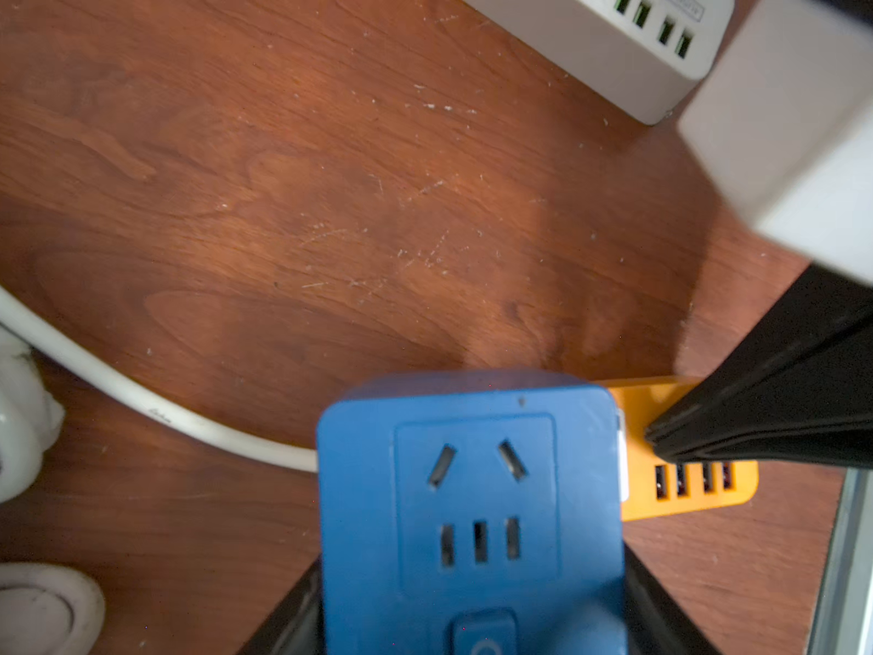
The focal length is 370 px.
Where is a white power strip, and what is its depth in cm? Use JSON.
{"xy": [640, 49], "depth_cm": 15.4}
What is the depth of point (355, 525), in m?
0.068
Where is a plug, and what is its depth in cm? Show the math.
Position in the image: (471, 538)
Edges: (321, 522), (619, 511)
Size in pixels = √((619 − 321)² + (522 − 511)²) = 298 px
Actual size ≈ 5.7 cm
Depth = focal length × actual size / size in pixels = 370 × 5.7 / 298 = 7.1 cm
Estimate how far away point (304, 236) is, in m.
0.152
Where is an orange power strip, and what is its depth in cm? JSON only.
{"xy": [669, 487], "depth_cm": 14.9}
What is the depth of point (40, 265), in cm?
13.5
